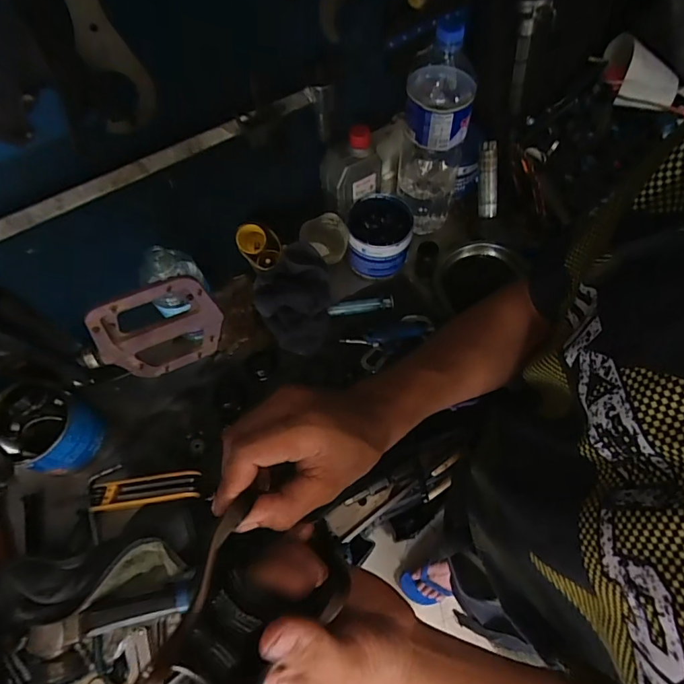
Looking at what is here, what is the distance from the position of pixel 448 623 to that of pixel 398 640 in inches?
43.78

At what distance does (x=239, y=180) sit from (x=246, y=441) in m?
0.413

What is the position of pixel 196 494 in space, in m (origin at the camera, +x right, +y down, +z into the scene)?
(-0.177, 0.187, 0.560)

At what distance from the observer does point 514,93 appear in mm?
664

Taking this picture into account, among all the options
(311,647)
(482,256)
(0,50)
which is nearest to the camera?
(311,647)

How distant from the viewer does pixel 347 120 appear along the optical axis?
23.94 inches

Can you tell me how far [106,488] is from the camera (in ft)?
1.876

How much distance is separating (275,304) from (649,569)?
49.6cm

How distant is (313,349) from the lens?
2.098 feet

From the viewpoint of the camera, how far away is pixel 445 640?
0.314m

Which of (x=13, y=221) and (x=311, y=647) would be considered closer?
(x=311, y=647)

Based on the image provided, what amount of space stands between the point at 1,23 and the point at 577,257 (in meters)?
0.478

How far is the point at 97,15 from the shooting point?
382 mm

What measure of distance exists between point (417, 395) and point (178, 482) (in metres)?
0.360

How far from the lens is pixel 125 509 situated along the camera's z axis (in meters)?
0.564

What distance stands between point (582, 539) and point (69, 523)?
58.0 cm

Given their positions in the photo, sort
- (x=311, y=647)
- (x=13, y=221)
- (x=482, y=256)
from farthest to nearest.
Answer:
(x=482, y=256) → (x=13, y=221) → (x=311, y=647)

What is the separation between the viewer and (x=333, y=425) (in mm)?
285

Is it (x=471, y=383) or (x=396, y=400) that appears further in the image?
(x=471, y=383)

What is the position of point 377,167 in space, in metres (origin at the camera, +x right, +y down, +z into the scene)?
(0.053, -0.253, 0.632)

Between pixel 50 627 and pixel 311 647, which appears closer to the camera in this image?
pixel 311 647

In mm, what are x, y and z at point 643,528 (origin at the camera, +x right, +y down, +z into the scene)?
(153, 94, 215)

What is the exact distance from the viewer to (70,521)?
57.0 centimetres
